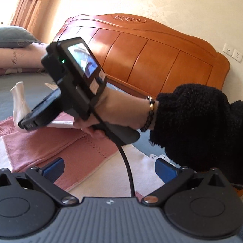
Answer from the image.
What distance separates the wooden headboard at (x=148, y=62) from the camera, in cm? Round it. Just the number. 90
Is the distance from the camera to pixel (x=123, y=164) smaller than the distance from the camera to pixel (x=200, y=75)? Yes.
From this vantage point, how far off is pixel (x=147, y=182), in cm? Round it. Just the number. 32
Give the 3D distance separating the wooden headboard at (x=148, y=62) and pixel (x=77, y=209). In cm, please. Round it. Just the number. 99
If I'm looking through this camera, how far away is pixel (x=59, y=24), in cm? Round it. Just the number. 144
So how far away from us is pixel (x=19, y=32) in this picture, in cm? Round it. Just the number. 53
